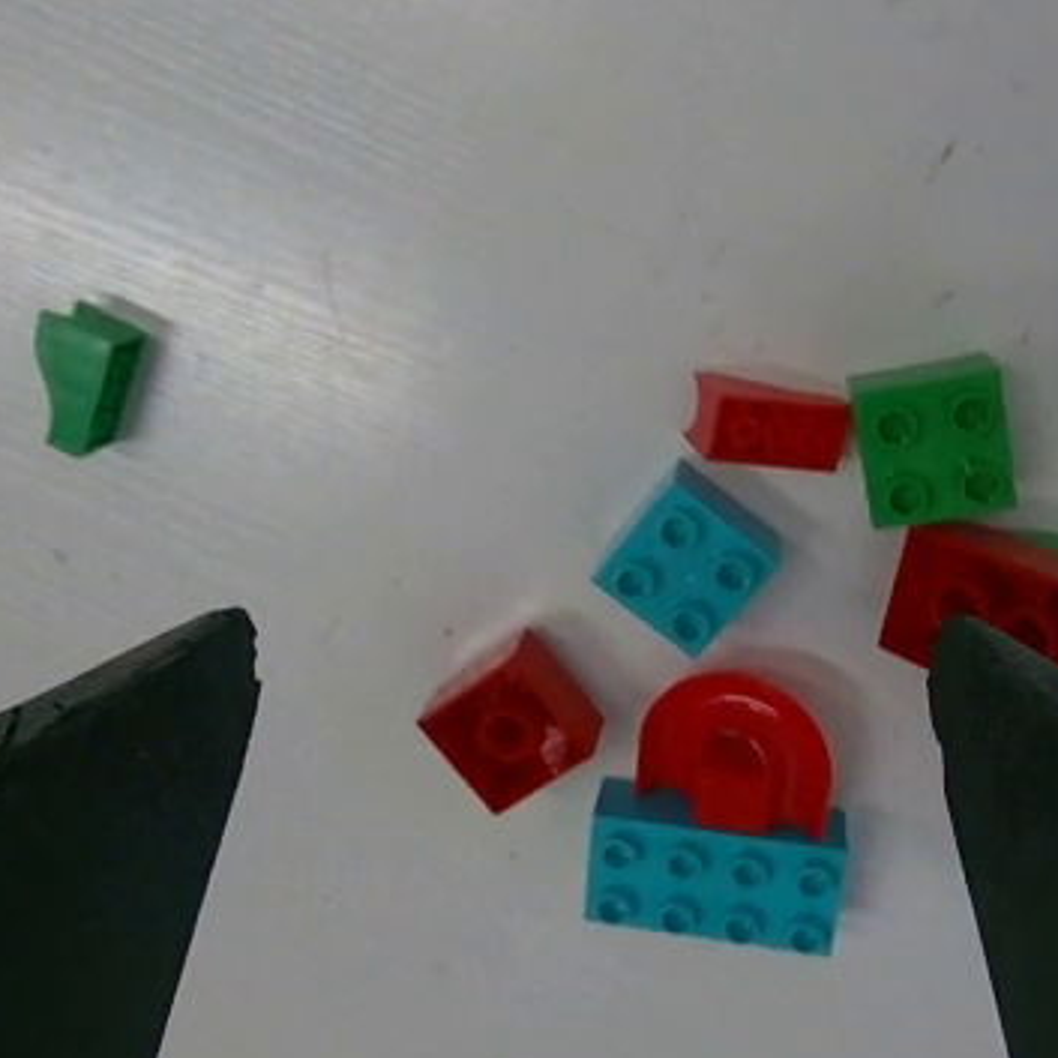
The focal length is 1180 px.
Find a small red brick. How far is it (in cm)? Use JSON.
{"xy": [511, 717], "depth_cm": 28.8}
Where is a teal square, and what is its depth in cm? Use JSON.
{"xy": [687, 555], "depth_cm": 26.8}
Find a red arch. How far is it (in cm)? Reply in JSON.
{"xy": [735, 747], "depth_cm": 28.6}
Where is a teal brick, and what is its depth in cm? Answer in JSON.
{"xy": [717, 867], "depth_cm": 29.0}
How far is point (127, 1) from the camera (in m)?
0.26
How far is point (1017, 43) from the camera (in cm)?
24.4
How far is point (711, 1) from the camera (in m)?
0.25
